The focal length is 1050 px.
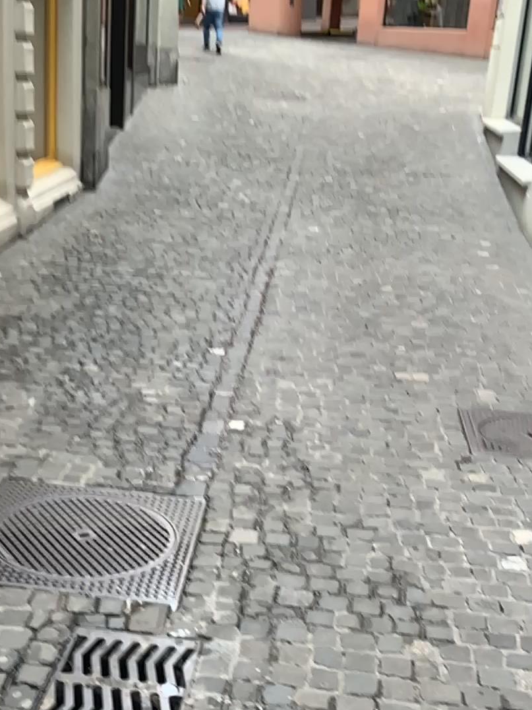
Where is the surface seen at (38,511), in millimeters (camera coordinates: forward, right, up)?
(3877, -850, -585)

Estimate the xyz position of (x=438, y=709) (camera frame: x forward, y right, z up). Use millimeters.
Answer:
(2851, 473, -967)

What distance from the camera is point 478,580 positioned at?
141 inches

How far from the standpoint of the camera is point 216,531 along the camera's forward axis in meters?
3.84

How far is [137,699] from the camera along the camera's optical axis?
111 inches

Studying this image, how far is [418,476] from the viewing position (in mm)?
4386

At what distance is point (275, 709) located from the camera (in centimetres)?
281

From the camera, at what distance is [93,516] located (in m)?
3.87

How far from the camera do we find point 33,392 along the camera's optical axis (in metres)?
4.86

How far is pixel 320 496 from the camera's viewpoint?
4.16 meters

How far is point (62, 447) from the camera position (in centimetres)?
443
